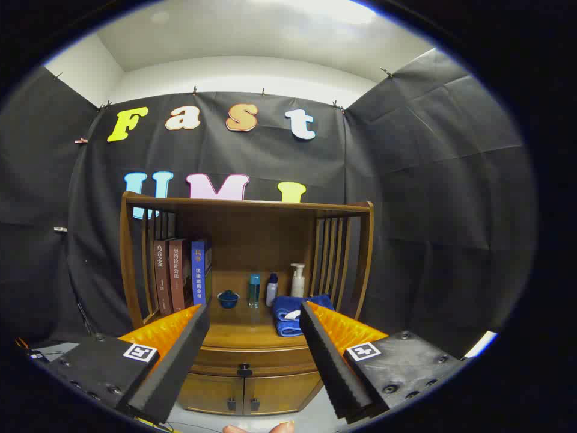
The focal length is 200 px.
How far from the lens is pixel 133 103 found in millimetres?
770

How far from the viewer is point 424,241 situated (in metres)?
0.732

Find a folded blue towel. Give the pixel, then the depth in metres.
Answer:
(289, 304), 0.495 metres

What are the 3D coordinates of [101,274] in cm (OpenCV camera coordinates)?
(-107.8, 38.8, 71.0)

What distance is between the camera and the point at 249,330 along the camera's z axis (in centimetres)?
43.4

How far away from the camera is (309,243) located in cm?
75.6

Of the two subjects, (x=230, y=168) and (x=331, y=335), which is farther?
(x=230, y=168)

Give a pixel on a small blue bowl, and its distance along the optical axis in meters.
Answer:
[228,298], 0.577 meters

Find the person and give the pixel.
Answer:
[280, 427]

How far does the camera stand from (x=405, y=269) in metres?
0.811

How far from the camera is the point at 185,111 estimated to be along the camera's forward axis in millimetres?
861

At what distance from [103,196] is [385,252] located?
1591 millimetres

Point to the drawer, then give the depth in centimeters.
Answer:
(244, 359), 34.7 centimeters

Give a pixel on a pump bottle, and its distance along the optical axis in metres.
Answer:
(297, 281), 0.653 metres

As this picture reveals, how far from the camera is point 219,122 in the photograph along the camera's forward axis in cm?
90.7

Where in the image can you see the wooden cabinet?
(246, 282)

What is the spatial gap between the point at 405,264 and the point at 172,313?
0.996m

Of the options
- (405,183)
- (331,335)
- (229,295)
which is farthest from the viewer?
(405,183)

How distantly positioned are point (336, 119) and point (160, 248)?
4.077ft

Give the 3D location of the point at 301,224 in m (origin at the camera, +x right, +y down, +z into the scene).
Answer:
(0.051, 0.035, 0.760)

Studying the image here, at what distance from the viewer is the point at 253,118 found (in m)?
0.961

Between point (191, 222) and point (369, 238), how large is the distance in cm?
58.5

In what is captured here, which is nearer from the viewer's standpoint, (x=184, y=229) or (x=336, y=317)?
(x=336, y=317)
